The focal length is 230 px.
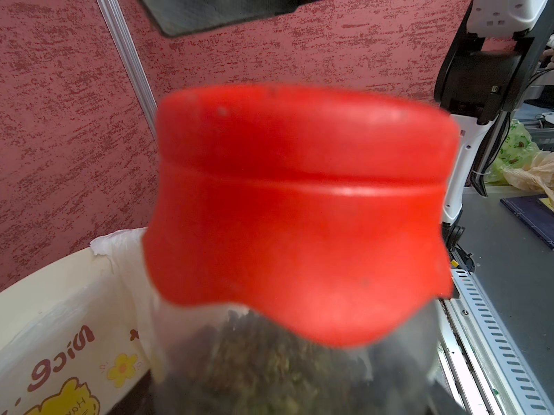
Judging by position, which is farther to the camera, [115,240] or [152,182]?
[152,182]

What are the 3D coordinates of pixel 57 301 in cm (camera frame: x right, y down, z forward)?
(-22.9, 9.2, 25.1)

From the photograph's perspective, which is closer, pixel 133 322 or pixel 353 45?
pixel 133 322

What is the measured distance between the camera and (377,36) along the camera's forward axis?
579 mm

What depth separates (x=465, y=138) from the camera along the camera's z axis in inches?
12.24

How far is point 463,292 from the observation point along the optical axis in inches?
18.87

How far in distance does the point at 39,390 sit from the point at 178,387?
0.27 metres

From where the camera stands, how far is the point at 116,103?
646 mm

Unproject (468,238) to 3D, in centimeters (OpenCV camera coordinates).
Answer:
(49.4, 7.4, 58.5)

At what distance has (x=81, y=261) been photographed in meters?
0.26

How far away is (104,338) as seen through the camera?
0.29m

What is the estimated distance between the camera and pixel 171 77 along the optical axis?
2.306ft

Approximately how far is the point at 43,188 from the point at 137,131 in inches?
12.16

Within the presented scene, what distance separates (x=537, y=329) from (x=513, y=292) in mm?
74

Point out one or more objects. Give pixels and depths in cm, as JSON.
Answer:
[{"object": "dark blue book", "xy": [529, 223], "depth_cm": 58.5}, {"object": "grey table", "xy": [546, 305], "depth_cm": 43.8}]

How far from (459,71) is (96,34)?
2.565ft

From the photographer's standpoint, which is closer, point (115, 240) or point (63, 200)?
point (115, 240)

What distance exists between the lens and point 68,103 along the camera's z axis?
1.707 ft
